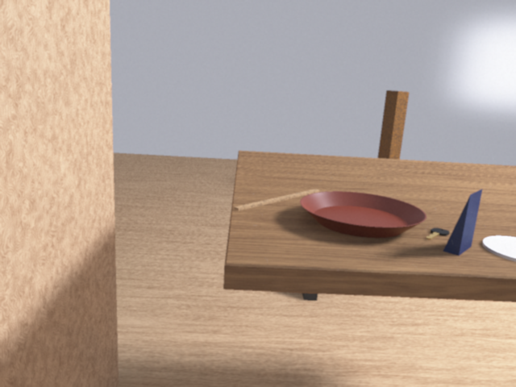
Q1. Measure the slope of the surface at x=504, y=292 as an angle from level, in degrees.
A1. 90°.

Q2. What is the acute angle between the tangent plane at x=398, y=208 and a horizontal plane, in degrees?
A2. 42°.

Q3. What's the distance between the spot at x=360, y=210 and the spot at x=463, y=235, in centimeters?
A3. 16.7 centimeters.

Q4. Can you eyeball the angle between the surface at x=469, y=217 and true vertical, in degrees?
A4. 1°.

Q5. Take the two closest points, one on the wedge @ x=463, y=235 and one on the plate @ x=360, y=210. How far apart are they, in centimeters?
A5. 4.0 centimeters.

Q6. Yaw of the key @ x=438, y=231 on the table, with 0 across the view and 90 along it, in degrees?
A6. 47°.

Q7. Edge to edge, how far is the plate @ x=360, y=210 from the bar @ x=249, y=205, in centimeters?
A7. 5.8 centimeters.

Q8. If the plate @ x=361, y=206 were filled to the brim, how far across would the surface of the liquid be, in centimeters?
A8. 16.6 centimeters.

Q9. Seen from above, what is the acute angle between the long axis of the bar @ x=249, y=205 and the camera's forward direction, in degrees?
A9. 43°.

